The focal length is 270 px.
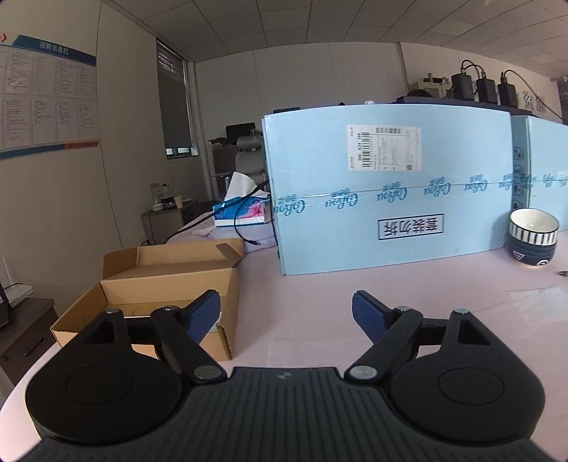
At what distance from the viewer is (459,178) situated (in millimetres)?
389

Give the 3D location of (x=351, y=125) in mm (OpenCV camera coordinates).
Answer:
(103, -165, 383)

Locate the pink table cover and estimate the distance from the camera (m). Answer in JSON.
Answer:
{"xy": [320, 302], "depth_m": 0.376}

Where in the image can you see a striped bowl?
(533, 236)

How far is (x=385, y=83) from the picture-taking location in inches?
139.96

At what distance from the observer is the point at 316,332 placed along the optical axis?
31.4cm

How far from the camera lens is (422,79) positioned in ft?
11.117

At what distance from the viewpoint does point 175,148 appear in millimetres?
3125

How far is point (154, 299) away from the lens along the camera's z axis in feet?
1.363

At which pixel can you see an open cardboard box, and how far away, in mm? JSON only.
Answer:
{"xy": [156, 281], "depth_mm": 409}

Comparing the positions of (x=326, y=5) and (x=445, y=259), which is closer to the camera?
(x=445, y=259)

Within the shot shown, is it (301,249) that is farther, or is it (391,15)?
(391,15)

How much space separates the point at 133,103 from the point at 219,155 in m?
1.734

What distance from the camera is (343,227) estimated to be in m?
0.437

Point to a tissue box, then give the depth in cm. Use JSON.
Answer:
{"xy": [241, 213], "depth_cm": 65.1}

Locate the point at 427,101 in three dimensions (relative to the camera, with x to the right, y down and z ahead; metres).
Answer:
(0.275, -0.251, 0.416)

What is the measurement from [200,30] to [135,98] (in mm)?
1334

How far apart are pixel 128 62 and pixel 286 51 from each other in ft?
8.348

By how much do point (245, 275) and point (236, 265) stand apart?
0.184 feet

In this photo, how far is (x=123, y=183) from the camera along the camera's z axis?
1.923 meters
